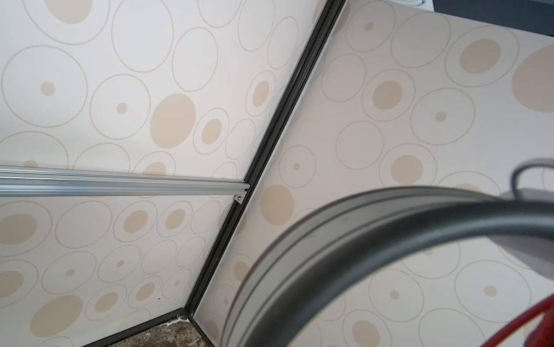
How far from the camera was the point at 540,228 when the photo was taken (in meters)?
0.072

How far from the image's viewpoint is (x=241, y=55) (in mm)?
621

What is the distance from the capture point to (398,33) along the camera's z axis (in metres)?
0.709

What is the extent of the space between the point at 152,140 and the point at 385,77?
516 mm

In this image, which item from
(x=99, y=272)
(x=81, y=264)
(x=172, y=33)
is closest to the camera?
(x=172, y=33)

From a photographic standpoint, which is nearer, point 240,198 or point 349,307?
point 349,307

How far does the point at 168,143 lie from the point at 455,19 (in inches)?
23.55

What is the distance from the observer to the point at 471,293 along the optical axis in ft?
2.017

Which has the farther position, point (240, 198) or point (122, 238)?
point (240, 198)

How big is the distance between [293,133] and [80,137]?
1.709 ft

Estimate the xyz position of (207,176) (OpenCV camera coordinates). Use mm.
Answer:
(-173, 7, 713)

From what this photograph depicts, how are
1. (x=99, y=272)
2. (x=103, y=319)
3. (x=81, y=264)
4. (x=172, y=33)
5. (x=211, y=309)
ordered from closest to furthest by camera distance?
(x=172, y=33) < (x=81, y=264) < (x=99, y=272) < (x=103, y=319) < (x=211, y=309)

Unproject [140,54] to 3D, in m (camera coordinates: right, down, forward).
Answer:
(-0.216, -0.173, 0.448)

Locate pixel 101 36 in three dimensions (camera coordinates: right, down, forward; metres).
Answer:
(-0.246, -0.179, 0.391)

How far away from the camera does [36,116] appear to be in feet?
1.198

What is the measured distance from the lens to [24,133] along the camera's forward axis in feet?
1.185

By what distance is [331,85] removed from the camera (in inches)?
30.43

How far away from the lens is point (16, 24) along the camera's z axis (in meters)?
0.311

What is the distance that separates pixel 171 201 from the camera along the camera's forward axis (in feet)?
2.155

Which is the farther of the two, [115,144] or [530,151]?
[530,151]

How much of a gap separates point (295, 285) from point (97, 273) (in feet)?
2.209

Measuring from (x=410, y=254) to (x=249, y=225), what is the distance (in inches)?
32.03

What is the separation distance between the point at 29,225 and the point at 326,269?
55.0 centimetres
